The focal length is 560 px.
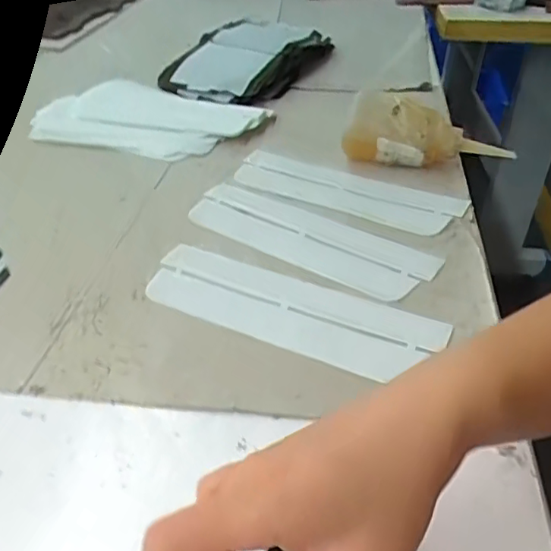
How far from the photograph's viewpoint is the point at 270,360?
0.37 m

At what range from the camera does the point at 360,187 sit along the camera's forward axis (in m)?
0.54

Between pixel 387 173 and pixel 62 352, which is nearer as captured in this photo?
pixel 62 352

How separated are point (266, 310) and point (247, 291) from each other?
1.01 inches

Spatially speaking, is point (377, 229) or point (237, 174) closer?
point (377, 229)

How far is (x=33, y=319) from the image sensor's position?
1.325 ft

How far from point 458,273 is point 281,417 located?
0.19m

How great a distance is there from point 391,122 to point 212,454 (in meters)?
0.37

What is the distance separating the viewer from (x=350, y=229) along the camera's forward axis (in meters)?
0.48

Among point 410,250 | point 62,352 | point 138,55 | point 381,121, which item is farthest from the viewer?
point 138,55

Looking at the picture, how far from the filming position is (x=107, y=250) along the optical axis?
46.5 cm

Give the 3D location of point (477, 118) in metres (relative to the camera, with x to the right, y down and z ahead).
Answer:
(0.817, -0.636, 2.247)

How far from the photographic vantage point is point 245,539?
18.2 cm

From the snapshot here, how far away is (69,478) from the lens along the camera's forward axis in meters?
0.31

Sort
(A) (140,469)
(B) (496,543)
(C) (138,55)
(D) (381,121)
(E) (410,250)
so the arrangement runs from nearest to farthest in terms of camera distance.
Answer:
1. (B) (496,543)
2. (A) (140,469)
3. (E) (410,250)
4. (D) (381,121)
5. (C) (138,55)

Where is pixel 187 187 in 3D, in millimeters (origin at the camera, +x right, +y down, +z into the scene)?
(-86, -86, 546)

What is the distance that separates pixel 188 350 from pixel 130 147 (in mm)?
320

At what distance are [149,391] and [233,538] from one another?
18.3 cm

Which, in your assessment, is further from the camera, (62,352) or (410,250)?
(410,250)

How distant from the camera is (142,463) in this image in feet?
1.03

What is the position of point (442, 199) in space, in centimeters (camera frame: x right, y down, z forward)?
(15.5, -7.0, 51.9)

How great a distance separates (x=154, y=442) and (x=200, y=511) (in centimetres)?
15.1

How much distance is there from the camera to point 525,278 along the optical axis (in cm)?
161.4
